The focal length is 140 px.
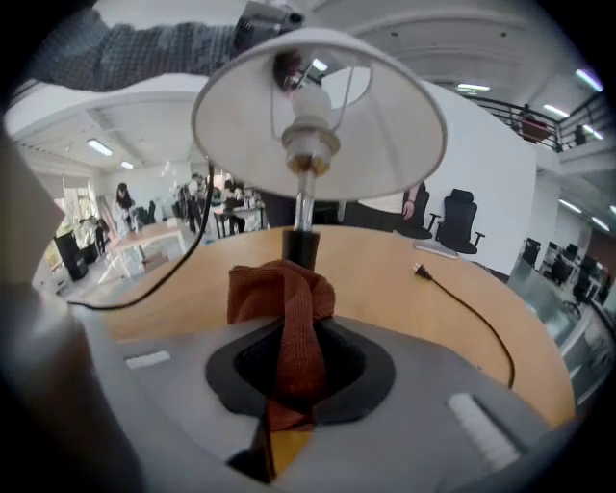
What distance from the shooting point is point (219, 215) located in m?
2.217

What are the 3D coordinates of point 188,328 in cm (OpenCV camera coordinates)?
(-16.4, 12.2, 15.3)

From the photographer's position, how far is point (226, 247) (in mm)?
415

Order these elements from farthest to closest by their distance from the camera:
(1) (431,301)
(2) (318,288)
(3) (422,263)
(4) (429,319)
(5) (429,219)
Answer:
(5) (429,219) > (3) (422,263) > (1) (431,301) > (4) (429,319) > (2) (318,288)

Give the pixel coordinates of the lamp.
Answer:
[308,145]

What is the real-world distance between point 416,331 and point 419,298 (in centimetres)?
8.3

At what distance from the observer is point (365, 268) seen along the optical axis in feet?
1.064

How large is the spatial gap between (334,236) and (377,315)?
1.195ft

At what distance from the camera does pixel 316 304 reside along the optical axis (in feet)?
0.328

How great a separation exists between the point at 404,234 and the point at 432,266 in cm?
162.4

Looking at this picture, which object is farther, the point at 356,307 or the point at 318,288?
the point at 356,307

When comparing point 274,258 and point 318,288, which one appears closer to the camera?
point 318,288

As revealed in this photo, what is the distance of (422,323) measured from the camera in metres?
0.170

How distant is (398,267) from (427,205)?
2228 millimetres

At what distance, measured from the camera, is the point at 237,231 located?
8.318 feet

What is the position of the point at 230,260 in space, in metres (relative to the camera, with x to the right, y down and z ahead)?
(-0.190, 0.046, 0.343)

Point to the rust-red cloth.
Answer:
[286, 309]

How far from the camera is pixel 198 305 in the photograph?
0.647 ft

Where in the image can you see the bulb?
[306,101]

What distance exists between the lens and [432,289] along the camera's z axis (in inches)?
9.43
